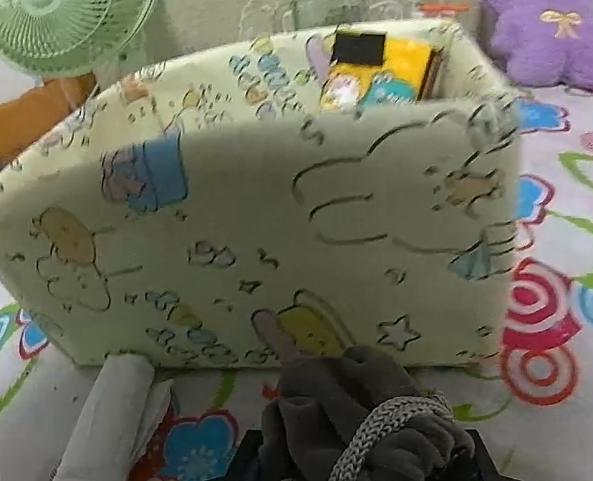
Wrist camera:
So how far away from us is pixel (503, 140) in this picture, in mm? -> That's 91 millimeters.
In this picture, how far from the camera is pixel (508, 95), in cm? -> Pixel (508, 95) sits about 9 centimeters away.
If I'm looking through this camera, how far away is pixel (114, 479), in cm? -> About 13 centimeters.
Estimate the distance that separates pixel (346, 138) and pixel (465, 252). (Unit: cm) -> Approximately 4 centimeters.
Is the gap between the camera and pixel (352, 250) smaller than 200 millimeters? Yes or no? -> Yes
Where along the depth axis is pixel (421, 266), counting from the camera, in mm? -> That's 118 millimeters.
